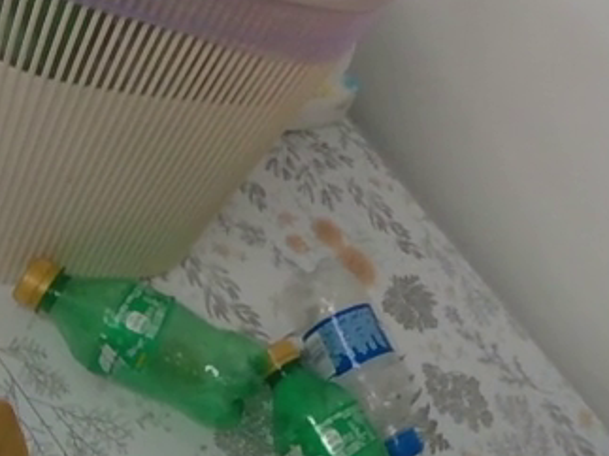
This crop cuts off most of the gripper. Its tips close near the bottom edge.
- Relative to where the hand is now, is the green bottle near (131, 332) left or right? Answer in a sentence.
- Pretty sure it's left.
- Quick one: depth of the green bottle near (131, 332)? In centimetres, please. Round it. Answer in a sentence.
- Its depth is about 44cm.
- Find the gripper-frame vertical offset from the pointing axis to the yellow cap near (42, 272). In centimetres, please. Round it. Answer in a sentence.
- Move 19cm down.
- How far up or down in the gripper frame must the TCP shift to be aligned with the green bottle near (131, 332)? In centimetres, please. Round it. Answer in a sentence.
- Move the gripper 21cm down.
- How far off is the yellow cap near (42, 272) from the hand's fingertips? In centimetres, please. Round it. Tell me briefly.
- Around 42cm, I'd say.
